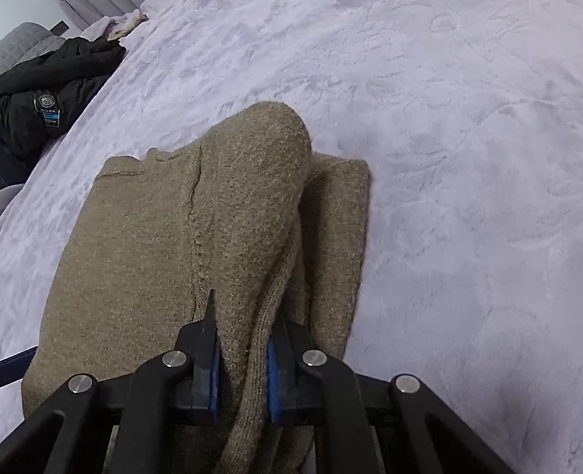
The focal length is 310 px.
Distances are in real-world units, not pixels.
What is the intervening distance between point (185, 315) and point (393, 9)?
0.278 m

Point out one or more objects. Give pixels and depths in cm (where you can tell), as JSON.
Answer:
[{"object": "lilac cover", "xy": [500, 130]}, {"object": "sweater", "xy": [199, 231], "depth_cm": 14.8}]

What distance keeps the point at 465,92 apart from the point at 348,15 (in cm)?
14.7

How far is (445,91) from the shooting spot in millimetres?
154

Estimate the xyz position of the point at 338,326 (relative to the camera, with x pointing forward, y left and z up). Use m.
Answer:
(0.120, -0.020, -0.036)

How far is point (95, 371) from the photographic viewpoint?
0.124 m

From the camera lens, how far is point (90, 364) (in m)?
0.128

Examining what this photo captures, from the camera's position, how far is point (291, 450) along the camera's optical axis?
0.097 m

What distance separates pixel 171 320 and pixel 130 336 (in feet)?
0.088

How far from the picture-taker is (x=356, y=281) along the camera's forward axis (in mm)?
130

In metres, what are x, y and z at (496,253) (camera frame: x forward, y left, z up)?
(0.108, -0.087, -0.008)

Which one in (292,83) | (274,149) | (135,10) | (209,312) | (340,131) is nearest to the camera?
(209,312)

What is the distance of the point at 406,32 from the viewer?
186mm

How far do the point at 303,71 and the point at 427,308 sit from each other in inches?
7.66

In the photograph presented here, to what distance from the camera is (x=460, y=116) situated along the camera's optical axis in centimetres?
14.3

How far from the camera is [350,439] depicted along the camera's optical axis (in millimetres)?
54

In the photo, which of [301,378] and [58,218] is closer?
[301,378]

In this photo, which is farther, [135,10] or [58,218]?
[135,10]
